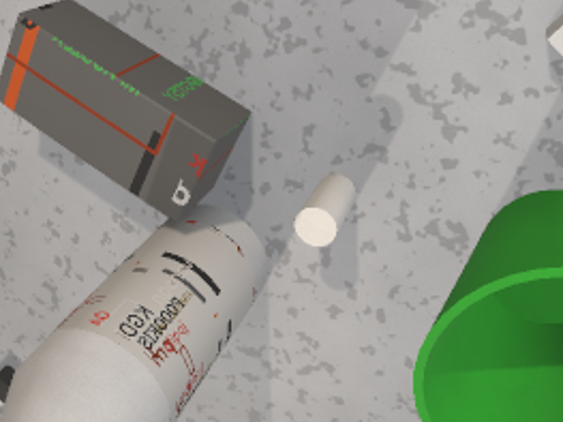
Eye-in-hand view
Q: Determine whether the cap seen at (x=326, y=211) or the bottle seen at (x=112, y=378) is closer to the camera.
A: The bottle is closer to the camera.
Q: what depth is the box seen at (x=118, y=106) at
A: Somewhere near 24.5 cm.
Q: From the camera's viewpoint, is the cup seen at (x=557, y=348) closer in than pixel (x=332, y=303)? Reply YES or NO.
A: YES
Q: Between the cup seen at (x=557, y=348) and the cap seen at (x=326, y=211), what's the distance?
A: Somewhere around 10.4 cm.
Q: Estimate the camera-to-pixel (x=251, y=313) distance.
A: Around 31.1 cm.
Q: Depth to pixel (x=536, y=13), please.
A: 21.8 cm or so.
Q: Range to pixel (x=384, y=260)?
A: Approximately 27.8 cm.
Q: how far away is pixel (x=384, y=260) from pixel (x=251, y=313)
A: The distance is about 6.9 cm.
